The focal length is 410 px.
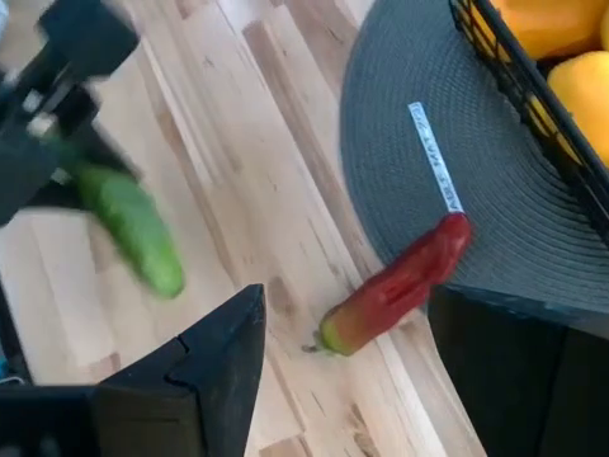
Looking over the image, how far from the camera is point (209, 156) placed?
1.160 feet

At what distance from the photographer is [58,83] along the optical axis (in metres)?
0.198

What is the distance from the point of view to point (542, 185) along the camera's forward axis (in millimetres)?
287

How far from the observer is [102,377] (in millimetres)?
359

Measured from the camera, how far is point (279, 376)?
0.322m

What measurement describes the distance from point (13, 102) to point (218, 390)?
7.15 inches

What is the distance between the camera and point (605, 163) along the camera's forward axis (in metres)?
0.208

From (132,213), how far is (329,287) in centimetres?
15.2

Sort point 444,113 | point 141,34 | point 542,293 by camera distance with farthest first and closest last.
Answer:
1. point 141,34
2. point 444,113
3. point 542,293

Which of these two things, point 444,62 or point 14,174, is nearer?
point 14,174

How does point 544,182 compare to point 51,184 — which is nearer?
point 51,184

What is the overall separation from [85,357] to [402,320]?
277 mm

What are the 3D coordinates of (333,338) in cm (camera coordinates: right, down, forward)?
(2.0, 7.6, 28.4)

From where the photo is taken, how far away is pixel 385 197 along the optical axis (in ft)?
1.028

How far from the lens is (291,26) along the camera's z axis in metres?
0.346

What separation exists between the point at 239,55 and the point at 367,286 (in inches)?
8.85

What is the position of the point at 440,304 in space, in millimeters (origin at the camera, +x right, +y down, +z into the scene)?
(32, 18, 96)
